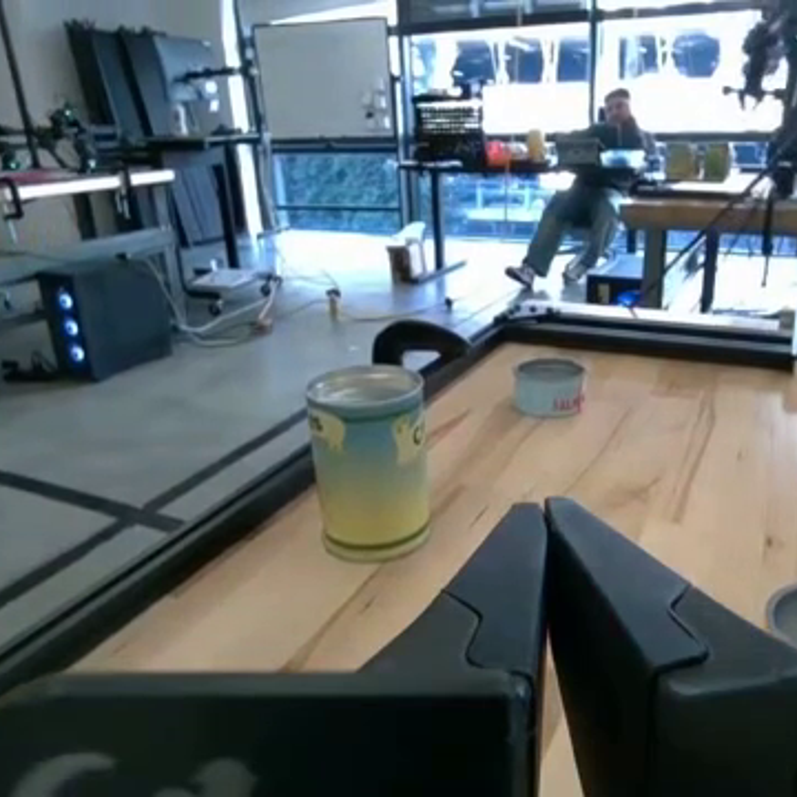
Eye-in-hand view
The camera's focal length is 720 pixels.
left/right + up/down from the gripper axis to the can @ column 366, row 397 left: 71 millimetres, down: 76 millimetres
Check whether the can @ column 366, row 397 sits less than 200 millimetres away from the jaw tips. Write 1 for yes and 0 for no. 0
